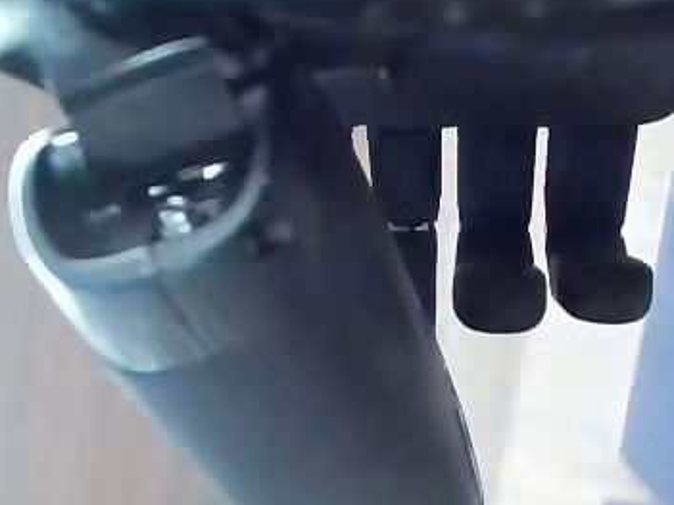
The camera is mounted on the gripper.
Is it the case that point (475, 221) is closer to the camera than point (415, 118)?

No

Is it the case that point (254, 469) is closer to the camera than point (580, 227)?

Yes

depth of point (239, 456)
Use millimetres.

67

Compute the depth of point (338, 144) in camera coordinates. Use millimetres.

61

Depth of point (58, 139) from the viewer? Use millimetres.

62

